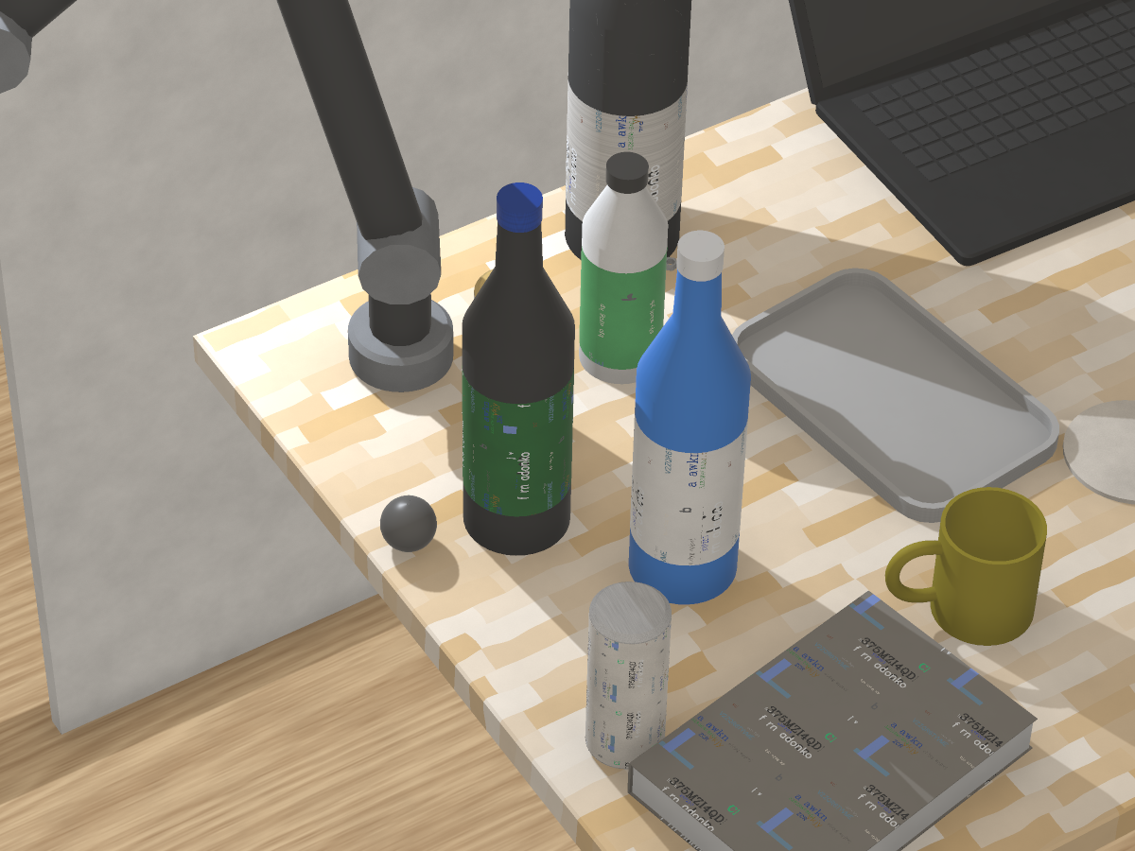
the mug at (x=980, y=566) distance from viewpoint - 2.43m
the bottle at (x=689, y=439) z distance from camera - 2.39m
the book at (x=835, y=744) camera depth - 2.38m
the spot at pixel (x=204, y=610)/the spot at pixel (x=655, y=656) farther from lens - the spot at pixel (x=204, y=610)
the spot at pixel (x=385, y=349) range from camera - 2.63m
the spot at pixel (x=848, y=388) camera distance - 2.66m
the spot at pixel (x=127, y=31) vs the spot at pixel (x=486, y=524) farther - the spot at pixel (x=127, y=31)
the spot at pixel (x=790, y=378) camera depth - 2.66m
